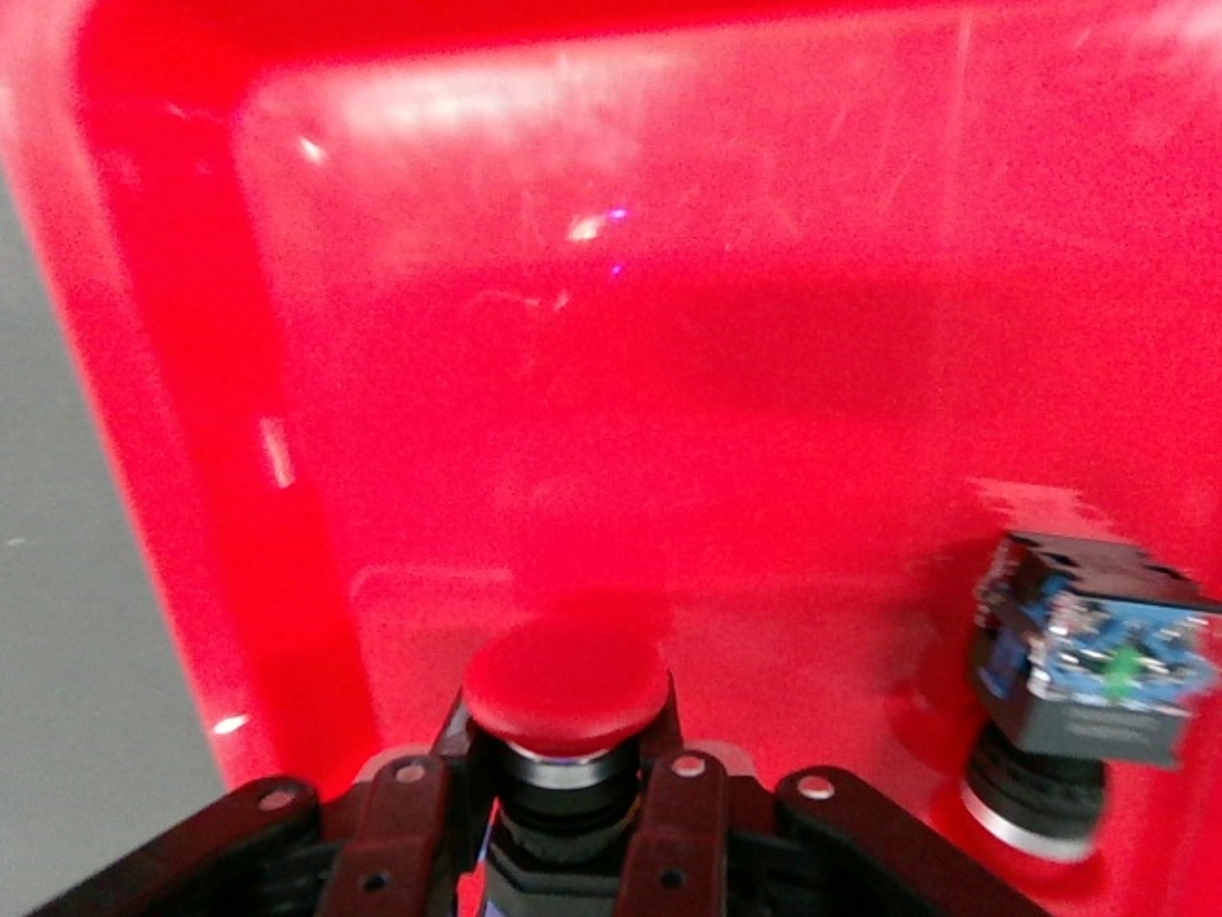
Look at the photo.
<question>Looking at the red button, how wide is it?
a) 1.4 inches b) 3.2 inches c) 4.8 inches d) 2.1 inches</question>
<answer>a</answer>
<question>I'd like the distance from the camera to the red tray.
a) 6.1 inches b) 33.8 inches c) 10.9 inches d) 19.2 inches</question>
<answer>a</answer>
<question>Tell me how far into the scene the red button sits, measured from the camera.
a) 5.1 inches b) 7.5 inches c) 2.3 inches d) 3.4 inches</question>
<answer>a</answer>
